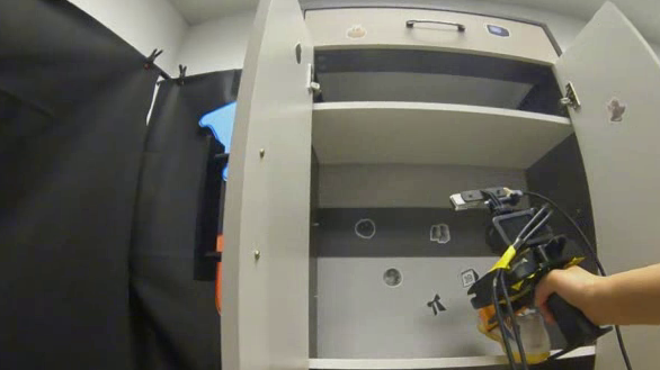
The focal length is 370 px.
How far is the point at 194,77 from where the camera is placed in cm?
122.7

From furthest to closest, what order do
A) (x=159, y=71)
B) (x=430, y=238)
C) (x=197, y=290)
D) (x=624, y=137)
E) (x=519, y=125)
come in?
(x=159, y=71) > (x=197, y=290) > (x=430, y=238) > (x=519, y=125) > (x=624, y=137)

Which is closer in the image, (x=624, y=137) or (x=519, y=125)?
(x=624, y=137)

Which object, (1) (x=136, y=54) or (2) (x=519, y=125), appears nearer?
(2) (x=519, y=125)

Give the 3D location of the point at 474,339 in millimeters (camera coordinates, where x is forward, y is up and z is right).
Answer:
(661, -362, 317)

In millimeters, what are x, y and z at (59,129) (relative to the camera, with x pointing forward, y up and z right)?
(740, 221, -693)

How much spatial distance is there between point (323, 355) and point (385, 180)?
46.2cm

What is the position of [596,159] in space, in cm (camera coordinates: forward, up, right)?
(47.1, 8.0, 42.4)

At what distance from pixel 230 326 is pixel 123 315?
0.839 meters

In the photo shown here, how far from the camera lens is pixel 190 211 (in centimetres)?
100.3

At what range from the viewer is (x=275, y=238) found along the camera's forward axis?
335 mm

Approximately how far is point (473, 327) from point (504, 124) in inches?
19.06

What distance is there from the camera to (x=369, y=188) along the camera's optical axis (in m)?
0.801

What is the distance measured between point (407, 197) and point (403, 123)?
215 mm

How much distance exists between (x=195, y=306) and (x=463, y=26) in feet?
3.344

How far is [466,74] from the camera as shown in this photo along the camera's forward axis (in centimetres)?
70.9

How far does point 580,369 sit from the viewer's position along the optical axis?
0.414 meters

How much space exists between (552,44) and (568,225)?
1.475ft

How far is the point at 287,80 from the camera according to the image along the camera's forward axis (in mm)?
430

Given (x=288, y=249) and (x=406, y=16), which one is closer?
(x=288, y=249)

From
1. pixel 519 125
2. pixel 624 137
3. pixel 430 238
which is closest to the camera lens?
pixel 624 137

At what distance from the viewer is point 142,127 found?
1057mm

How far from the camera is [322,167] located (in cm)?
83.0
